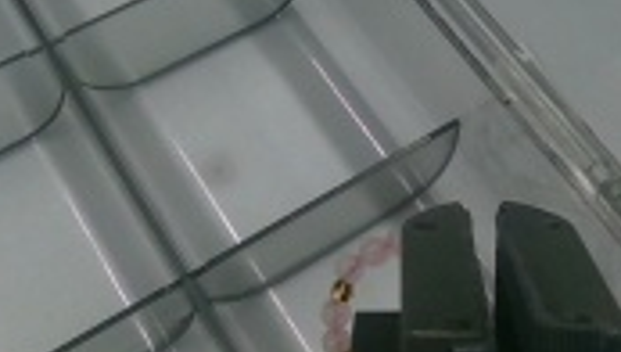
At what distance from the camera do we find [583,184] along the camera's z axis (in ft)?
0.408

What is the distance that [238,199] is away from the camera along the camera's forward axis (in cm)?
17.1

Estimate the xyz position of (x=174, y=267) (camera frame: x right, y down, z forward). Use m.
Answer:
(-0.027, 0.019, 0.163)

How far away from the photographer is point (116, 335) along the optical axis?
0.476ft

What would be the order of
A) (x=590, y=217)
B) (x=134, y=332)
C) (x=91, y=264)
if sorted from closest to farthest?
(x=590, y=217) < (x=134, y=332) < (x=91, y=264)

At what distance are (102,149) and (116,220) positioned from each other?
0.057 ft

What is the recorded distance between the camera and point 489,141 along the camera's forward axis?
0.479 ft

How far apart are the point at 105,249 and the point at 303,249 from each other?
4.4 centimetres

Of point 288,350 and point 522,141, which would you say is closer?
point 522,141

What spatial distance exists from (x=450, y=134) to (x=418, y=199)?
2.0cm

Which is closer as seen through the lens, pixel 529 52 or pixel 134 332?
pixel 134 332

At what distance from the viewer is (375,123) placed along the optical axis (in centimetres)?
17.8

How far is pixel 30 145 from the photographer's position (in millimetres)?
181

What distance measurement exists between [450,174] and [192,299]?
2.31 inches

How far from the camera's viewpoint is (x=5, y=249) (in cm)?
17.1

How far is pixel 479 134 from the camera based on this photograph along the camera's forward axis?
0.487ft

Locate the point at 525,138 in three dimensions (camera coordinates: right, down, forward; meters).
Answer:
(0.038, -0.007, 0.133)

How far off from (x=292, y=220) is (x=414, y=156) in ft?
0.090

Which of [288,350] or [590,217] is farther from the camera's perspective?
[288,350]

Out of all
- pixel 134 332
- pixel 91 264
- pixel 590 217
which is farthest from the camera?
pixel 91 264

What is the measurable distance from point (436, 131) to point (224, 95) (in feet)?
0.185

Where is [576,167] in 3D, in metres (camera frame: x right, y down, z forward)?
(0.044, -0.001, 0.125)

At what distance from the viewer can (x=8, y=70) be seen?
0.166m
